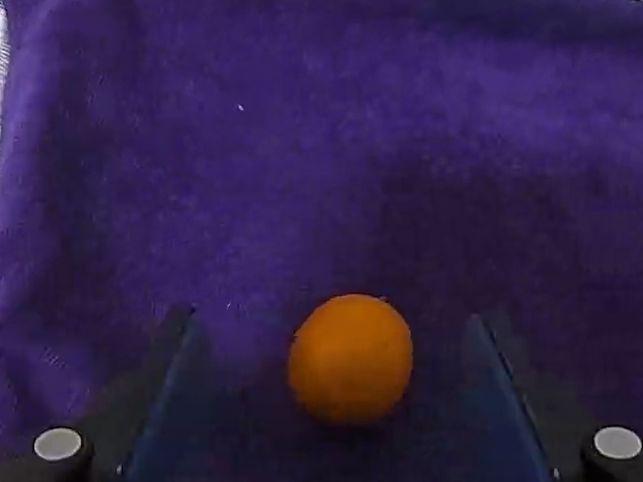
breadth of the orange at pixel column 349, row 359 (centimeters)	3.1
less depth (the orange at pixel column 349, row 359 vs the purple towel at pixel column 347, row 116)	orange
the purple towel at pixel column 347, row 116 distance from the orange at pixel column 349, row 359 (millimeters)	101
